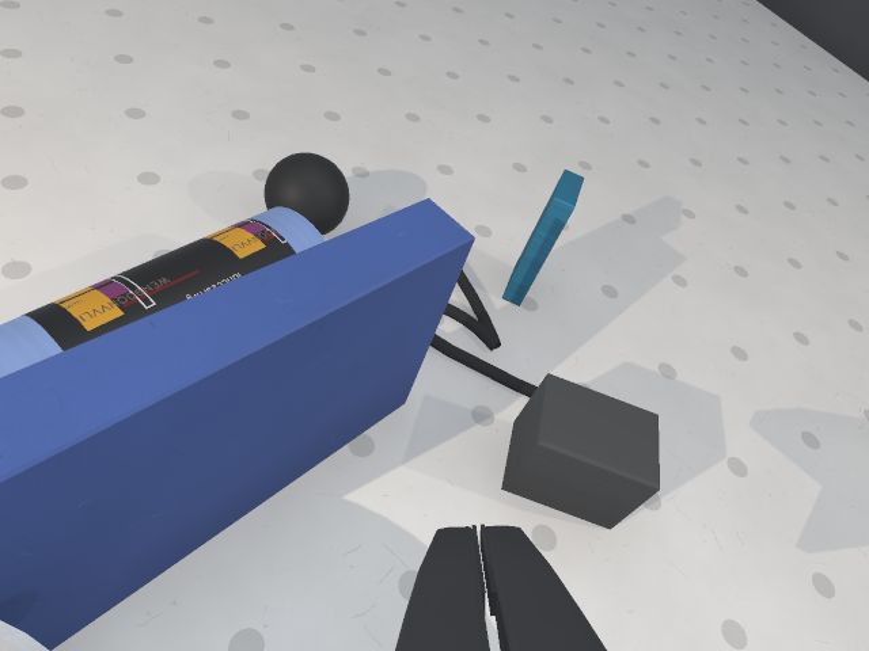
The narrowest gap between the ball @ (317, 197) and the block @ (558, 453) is 13 centimetres.
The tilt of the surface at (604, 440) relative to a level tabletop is 0°.
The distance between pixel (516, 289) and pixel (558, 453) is 12 centimetres.
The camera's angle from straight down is 43°.
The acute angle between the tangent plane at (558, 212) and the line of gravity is 0°.
